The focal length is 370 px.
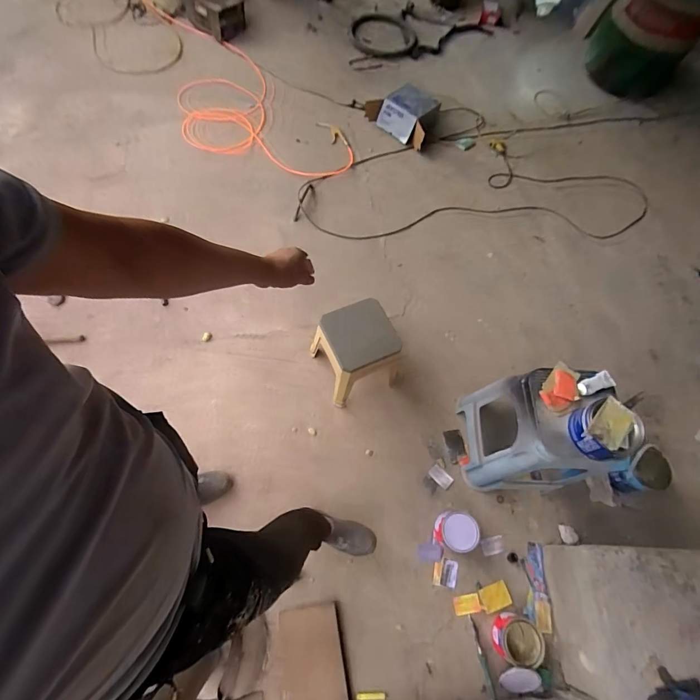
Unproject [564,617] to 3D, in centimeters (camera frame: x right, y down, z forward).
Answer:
(69.0, 86.0, 120.5)

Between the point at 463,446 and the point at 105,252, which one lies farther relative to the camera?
the point at 463,446

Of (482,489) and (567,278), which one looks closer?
(482,489)

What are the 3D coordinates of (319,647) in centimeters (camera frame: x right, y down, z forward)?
(-9.8, 94.1, 118.5)

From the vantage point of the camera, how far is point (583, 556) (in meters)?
1.184

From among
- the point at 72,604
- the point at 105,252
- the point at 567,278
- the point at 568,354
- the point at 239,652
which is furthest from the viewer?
the point at 567,278

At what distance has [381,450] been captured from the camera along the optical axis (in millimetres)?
1442

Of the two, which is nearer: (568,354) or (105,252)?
(105,252)

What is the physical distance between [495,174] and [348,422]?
1.566 meters

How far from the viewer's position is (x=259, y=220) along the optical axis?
1809mm

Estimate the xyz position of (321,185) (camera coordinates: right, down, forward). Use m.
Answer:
(-0.146, -0.850, 1.939)

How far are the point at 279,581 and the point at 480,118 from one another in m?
2.346

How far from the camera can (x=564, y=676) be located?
114.1 cm

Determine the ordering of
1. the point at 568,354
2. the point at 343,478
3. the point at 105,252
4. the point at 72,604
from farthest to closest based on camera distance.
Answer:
the point at 568,354
the point at 343,478
the point at 105,252
the point at 72,604

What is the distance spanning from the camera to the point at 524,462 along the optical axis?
1116 millimetres

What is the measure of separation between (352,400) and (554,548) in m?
0.878

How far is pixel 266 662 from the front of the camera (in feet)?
3.795

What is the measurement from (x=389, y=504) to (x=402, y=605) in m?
0.311

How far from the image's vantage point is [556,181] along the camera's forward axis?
2021 mm

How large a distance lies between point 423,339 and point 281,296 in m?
0.663

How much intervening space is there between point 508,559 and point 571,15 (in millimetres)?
2356

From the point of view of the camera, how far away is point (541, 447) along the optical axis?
107.7 centimetres

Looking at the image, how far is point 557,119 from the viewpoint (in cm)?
213.1
